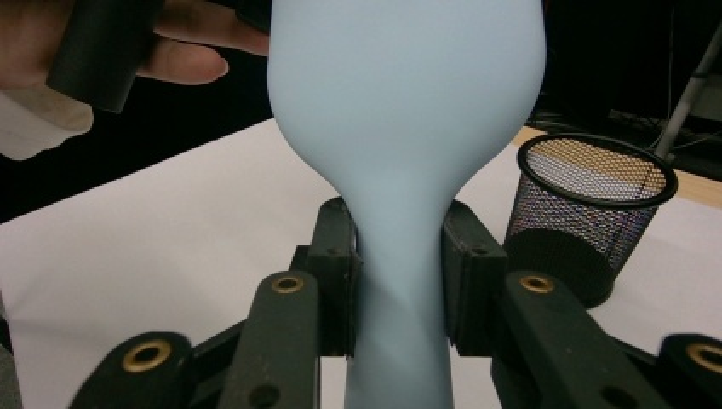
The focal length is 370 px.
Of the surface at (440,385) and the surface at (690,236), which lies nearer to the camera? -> The surface at (440,385)
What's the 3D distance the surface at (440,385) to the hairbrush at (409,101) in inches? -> 2.2 inches
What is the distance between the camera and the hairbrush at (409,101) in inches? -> 2.8 inches
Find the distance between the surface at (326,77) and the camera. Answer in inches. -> 2.9 inches
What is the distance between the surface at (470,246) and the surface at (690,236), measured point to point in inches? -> 13.9 inches
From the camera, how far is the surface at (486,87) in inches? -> 2.8 inches
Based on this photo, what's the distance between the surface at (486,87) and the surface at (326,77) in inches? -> 1.2 inches
